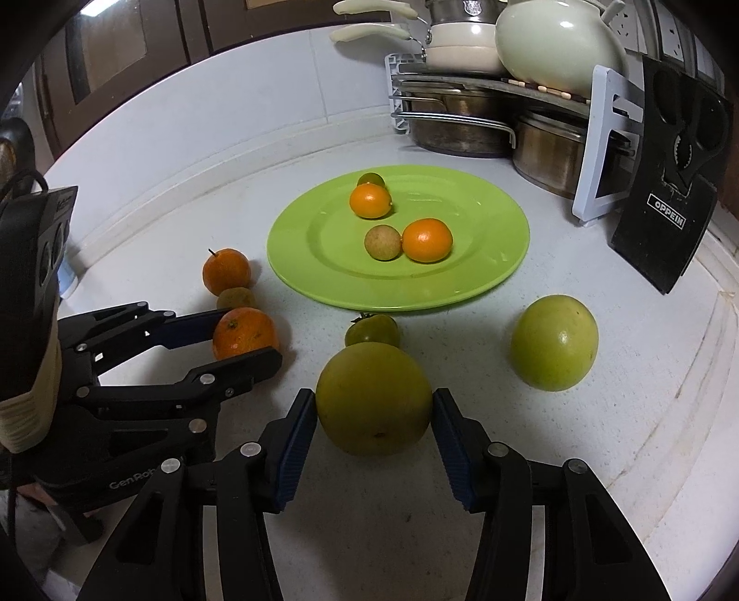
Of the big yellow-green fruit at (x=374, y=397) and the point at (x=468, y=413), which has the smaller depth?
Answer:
the big yellow-green fruit at (x=374, y=397)
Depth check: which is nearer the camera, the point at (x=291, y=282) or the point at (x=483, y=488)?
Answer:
the point at (x=483, y=488)
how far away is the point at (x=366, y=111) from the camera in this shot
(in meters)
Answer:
~0.434m
